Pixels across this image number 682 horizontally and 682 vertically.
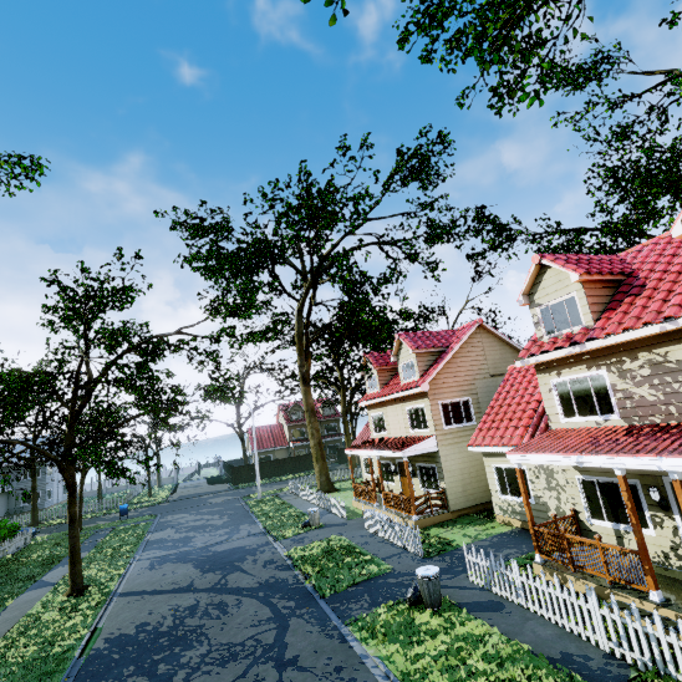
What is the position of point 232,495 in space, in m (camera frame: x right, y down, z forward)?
(-10.92, 15.56, 40.85)

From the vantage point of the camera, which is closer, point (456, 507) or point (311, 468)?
point (456, 507)

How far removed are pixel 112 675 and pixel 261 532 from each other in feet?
43.8

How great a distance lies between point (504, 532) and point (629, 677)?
8721mm

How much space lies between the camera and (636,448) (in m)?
9.06

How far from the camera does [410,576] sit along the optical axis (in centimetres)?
1340

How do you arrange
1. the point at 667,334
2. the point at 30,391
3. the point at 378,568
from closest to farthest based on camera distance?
the point at 667,334
the point at 378,568
the point at 30,391

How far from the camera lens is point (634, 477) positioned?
35.4ft

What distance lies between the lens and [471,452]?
66.1ft

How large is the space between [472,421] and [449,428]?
1.47m

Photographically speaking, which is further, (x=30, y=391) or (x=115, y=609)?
(x=30, y=391)

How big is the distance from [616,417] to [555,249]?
27.9m

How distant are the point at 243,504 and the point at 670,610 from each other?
31.2 meters

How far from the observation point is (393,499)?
20.6m

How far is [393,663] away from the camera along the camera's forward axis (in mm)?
9098

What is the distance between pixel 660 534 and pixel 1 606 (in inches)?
936

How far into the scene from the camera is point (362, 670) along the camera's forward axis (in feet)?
29.8

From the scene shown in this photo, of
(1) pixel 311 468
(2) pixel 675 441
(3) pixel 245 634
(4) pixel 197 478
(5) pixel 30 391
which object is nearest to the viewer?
(2) pixel 675 441

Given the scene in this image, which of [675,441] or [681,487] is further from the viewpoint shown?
[675,441]

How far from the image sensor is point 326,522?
22.9 m

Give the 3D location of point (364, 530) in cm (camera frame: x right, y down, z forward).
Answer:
(115, 929, 1985)

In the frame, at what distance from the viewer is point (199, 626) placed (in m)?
12.5

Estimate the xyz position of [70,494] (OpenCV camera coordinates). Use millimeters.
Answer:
(-11831, 6710, 17882)
